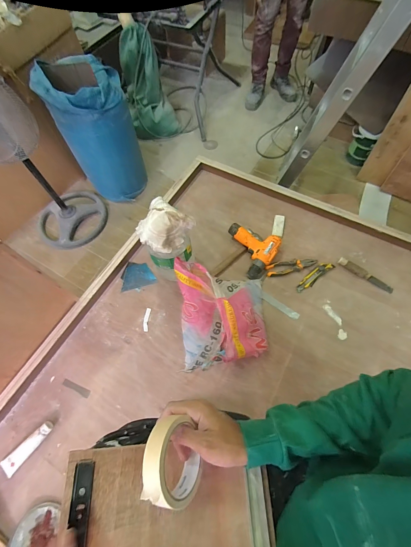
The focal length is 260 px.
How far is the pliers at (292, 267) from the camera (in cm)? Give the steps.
Edges: (266, 270), (317, 263)
Actual span across the line of sight ~ 19.5 cm
Apparent span = sqrt((317 - 266)**2 + (270 - 263)**2) = 51 px
Distance from the camera = focal length * actual span / apparent span = 260 * 19.5 / 51 = 99.4 cm
